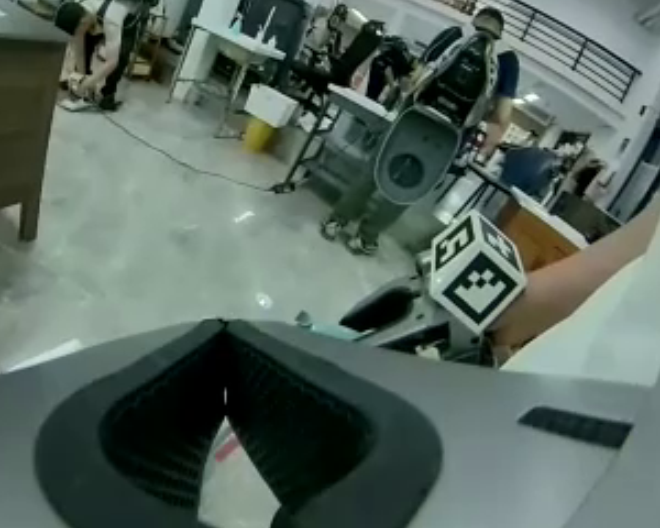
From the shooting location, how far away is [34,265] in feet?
2.782

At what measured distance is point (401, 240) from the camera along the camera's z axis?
8.129 ft

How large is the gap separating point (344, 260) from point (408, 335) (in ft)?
5.277

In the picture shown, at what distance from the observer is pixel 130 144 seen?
1.624 meters

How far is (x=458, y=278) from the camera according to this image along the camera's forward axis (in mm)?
316

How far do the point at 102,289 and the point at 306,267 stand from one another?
99.2 centimetres

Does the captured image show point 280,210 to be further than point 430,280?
Yes

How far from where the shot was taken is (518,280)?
311 millimetres

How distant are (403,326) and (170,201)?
57.34 inches

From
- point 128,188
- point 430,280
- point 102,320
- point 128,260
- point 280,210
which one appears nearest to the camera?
point 430,280

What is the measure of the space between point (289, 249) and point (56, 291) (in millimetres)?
1127

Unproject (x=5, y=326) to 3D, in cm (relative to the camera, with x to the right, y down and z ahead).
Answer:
(-87.7, 25.4, 68.4)

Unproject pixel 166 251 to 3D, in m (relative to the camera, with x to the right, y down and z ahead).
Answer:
(-0.662, -0.025, 1.273)

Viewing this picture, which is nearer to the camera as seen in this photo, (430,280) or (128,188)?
(430,280)

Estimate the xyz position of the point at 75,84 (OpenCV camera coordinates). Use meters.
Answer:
(-1.750, -1.202, 1.627)

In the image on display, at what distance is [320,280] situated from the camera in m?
1.715

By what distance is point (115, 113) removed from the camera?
1764 millimetres

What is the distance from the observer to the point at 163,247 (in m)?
1.278

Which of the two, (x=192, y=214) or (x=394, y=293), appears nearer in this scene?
(x=394, y=293)

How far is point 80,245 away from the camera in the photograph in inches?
40.25

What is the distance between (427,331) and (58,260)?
1162 mm

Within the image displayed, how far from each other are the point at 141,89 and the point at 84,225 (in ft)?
6.209

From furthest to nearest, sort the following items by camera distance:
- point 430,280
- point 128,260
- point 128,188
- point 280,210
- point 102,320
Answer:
point 280,210, point 128,188, point 128,260, point 102,320, point 430,280
